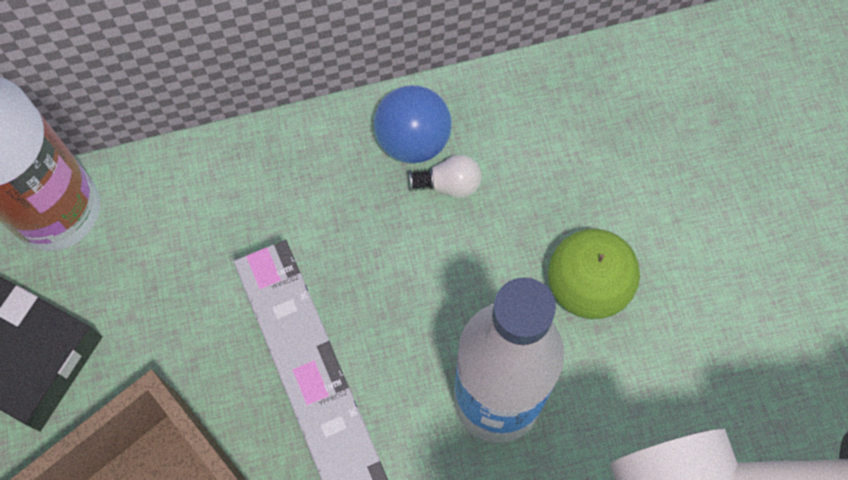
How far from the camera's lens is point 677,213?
0.775 m

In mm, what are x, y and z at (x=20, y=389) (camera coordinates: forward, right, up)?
(705, -269, -100)

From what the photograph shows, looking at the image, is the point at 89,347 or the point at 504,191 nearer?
the point at 89,347

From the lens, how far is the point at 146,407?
0.682 meters

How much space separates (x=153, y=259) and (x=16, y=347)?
111mm

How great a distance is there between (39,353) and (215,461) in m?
0.160

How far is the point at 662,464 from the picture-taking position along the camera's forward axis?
45.0 centimetres

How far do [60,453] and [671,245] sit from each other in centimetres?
43.8

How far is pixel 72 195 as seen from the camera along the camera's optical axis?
0.727 m

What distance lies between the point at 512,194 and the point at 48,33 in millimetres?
488

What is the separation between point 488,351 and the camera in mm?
564

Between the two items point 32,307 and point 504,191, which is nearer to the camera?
point 32,307

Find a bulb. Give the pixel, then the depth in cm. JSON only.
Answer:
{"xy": [449, 177], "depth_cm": 75.6}

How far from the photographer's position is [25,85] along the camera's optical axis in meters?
1.054

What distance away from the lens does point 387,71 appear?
1.222 meters

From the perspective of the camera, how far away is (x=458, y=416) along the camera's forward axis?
2.369ft

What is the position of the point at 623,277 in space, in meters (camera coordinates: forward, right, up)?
(0.704, 0.133, -0.025)

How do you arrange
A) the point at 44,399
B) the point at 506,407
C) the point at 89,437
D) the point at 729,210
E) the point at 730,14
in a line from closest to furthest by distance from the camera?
1. the point at 506,407
2. the point at 89,437
3. the point at 44,399
4. the point at 729,210
5. the point at 730,14
